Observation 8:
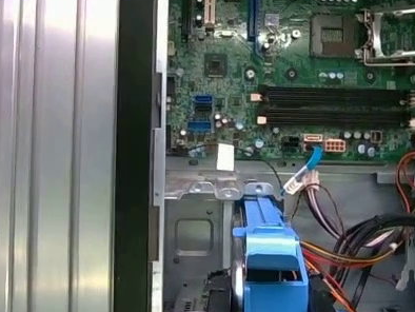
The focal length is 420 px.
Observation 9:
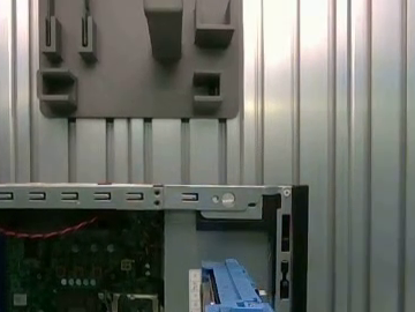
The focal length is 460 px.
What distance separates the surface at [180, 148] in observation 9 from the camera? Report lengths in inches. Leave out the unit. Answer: 19.3
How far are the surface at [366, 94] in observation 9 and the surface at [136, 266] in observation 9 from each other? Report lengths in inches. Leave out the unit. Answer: 12.2
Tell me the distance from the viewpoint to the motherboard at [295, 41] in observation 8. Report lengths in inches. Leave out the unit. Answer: 15.7
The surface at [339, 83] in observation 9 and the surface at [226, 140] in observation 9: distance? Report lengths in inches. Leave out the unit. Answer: 5.4
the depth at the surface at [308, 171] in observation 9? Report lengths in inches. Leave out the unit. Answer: 19.5
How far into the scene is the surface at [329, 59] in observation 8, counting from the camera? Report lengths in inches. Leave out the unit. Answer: 15.7
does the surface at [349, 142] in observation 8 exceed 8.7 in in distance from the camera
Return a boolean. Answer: True
